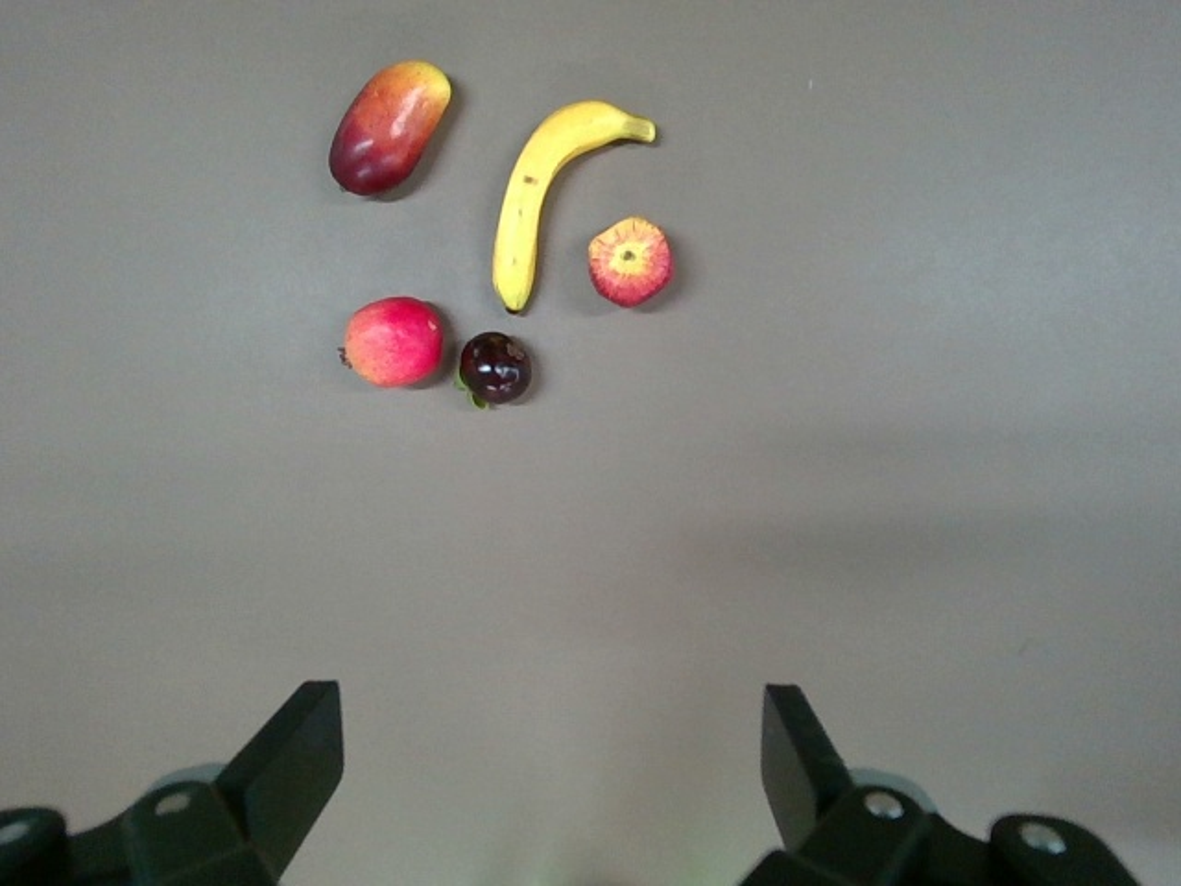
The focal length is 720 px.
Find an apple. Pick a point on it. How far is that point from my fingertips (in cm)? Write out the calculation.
Where the fingertips would meet: at (551, 721), depth ≈ 16.4 cm
Apple: at (632, 261), depth ≈ 55.6 cm
Forward = object depth − fingertip depth = 55.6 − 16.4 = 39.2 cm
Right of the fingertips ≈ 3.8 cm
Down from the fingertips ≈ -21.0 cm
Distance = √(forward² + right² + down²) = √(39.2² + 3.8² + (-21.0)²) = 44.6 cm
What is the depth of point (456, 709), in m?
0.687
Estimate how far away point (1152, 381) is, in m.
0.601
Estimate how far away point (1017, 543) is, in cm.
62.8
